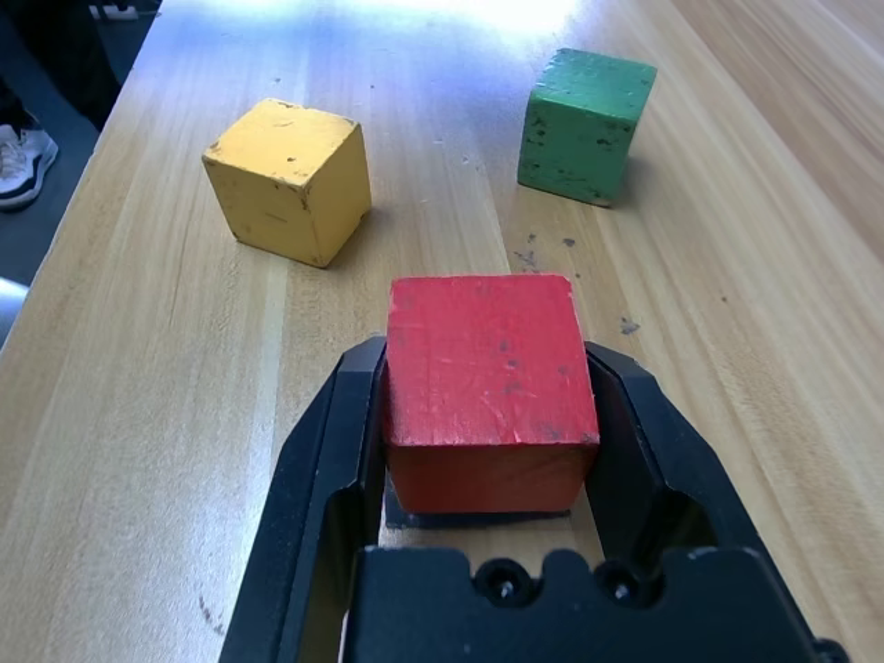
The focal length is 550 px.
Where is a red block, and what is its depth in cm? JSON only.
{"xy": [492, 424], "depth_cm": 10.5}
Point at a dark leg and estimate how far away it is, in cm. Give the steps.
Position in the image: (57, 31)
Opposite edges: (45, 68), (97, 36)
Size in pixels = √((97 - 45)² + (68 - 36)²) = 61 px
True size ≈ 11.4 cm
Depth = focal length · true size / size in pixels = 550 · 11.4 / 61 = 102.8 cm
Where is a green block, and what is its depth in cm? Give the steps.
Position in the image: (587, 97)
Opposite edges: (562, 195), (601, 55)
Size in pixels = √((601 - 562)² + (195 - 55)²) = 145 px
True size ≈ 5.6 cm
Depth = focal length · true size / size in pixels = 550 · 5.6 / 145 = 21.2 cm
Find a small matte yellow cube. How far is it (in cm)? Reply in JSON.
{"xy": [286, 169], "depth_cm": 16.7}
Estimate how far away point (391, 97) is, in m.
0.259
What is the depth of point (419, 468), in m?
0.112
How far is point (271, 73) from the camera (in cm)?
27.1
